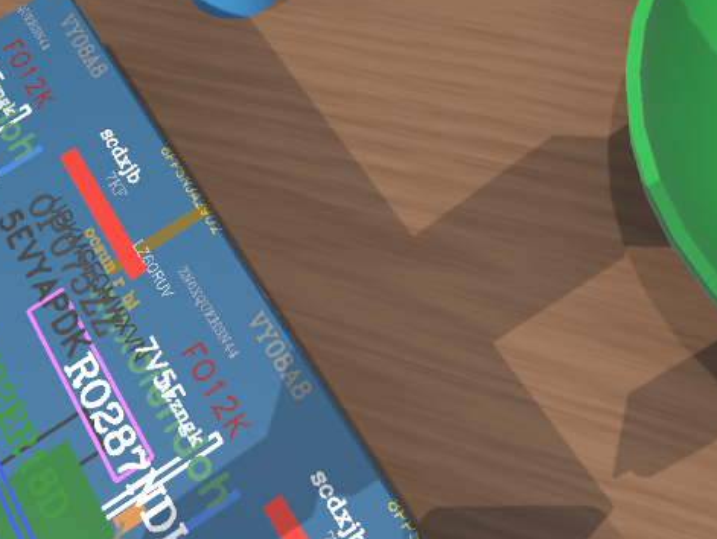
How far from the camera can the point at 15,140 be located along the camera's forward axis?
7.13 inches

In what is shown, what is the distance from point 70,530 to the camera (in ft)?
0.509

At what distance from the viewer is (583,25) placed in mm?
218

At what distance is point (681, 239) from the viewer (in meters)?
0.158

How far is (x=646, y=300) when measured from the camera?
19.5cm

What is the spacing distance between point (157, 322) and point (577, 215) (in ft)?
0.369

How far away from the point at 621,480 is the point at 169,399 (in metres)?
0.108

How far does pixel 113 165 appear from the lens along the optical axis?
17.8 cm

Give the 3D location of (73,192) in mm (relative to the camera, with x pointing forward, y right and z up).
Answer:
(176, -69, 19)

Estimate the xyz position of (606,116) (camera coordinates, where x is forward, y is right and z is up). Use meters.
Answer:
(0.210, 0.068, 0.042)

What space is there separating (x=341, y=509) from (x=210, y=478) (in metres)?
0.028

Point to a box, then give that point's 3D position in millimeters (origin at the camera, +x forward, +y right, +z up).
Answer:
(86, 370), at (164, -61, -23)

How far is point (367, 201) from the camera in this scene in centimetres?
20.6

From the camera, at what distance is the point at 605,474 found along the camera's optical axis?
0.605ft

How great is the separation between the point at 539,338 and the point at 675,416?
1.41 inches
